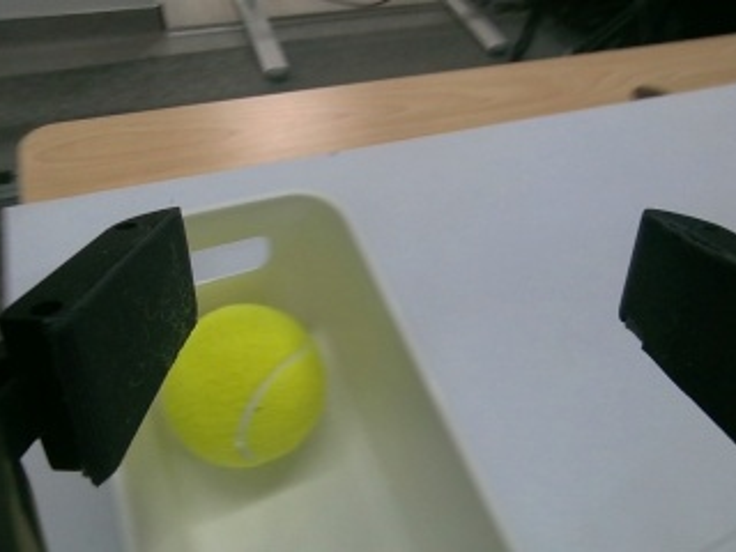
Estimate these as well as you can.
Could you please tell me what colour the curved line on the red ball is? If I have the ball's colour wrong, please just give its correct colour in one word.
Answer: Yellow
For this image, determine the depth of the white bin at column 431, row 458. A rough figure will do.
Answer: 17 cm, roughly.
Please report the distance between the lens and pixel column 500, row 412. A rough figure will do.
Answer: 26 cm or so.
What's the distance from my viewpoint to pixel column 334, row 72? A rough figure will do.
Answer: Around 158 cm.
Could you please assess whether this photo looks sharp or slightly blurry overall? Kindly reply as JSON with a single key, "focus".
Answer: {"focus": "slightly blurry"}
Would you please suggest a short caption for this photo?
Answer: Tennis ball in a pale tray
